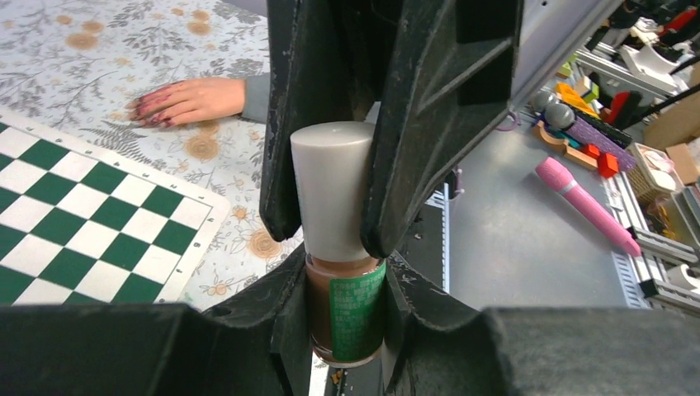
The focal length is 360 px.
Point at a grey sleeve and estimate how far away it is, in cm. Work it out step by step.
Position in the image: (257, 98)
Endpoints: (253, 120), (258, 75)
Size in the image = √((258 - 253)² + (120 - 75)²) = 45 px
Actual size ≈ 6.8 cm
Distance = focal length · actual size / size in the image = 360 · 6.8 / 45 = 54.4 cm
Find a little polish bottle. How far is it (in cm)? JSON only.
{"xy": [347, 309], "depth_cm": 10.5}
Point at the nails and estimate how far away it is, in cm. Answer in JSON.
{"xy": [152, 115], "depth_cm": 48.5}
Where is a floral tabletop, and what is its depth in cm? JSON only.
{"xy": [107, 49], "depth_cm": 54.4}
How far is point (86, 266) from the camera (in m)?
0.371
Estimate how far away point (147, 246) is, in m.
0.402
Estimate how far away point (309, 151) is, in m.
0.083
